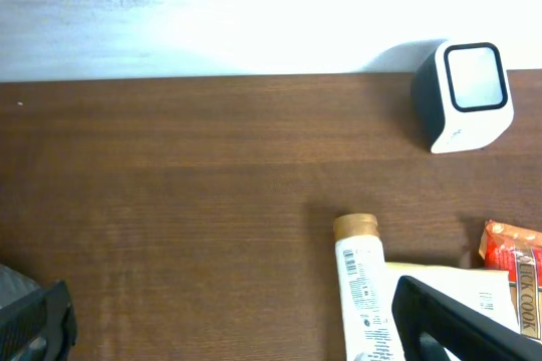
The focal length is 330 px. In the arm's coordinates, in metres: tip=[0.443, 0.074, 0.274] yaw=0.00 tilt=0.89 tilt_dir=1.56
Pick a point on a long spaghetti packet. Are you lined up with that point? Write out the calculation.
Long spaghetti packet: at (516, 249)
Going straight down, the gripper lands at: (231, 323)
Offset right in the picture ≈ 0.319 m
Offset up in the picture ≈ 0.076 m
Picture right, in the arm's axes = (cos(yaw), sin(yaw)) = (cos(0.00), sin(0.00)) = (1.000, 0.000)
Picture up, in the arm's axes = (-sin(yaw), cos(yaw)) = (0.000, 1.000)
Move = offset right * picture right + offset up * picture up = 0.319 * (1.000, 0.000) + 0.076 * (0.000, 1.000) = (0.319, 0.076) m
Goal = tip + move = (0.443, 0.074) + (0.319, 0.076) = (0.762, 0.150) m
Distance to move = sqrt(0.319^2 + 0.076^2) = 0.328 m
Lined up (within 0.02 m)? 0.328 >= 0.02, so no
